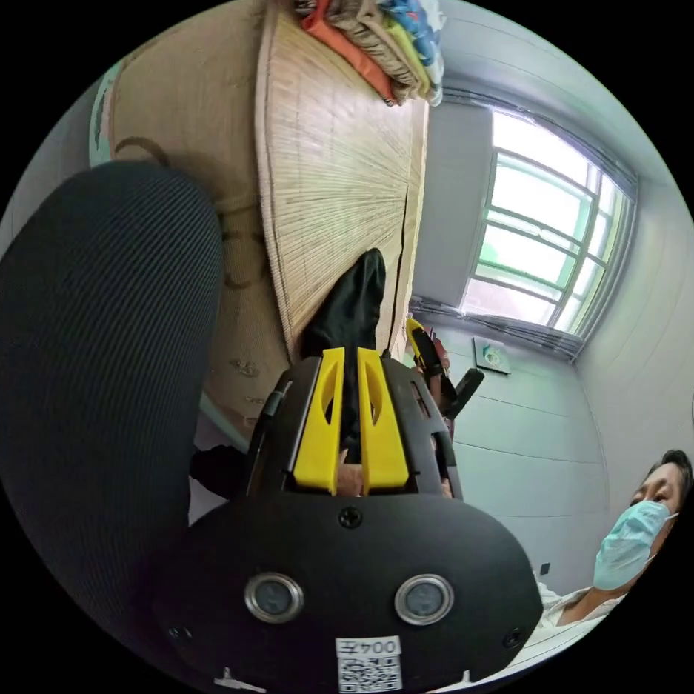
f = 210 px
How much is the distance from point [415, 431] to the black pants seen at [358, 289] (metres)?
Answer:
Measured point to point, point [415, 431] and the black pants seen at [358, 289] are 0.35 m apart.
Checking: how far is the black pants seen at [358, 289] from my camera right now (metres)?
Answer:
The range from the camera to the black pants seen at [358, 289] is 0.39 m.
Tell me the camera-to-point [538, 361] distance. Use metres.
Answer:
The camera sees point [538, 361] at a depth of 2.30 m.
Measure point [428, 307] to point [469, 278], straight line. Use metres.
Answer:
The real-world distance between point [428, 307] and point [469, 278] is approximately 0.70 m.
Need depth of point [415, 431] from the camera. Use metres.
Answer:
The depth of point [415, 431] is 0.07 m.
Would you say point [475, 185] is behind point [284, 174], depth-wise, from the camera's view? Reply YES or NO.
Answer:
YES.
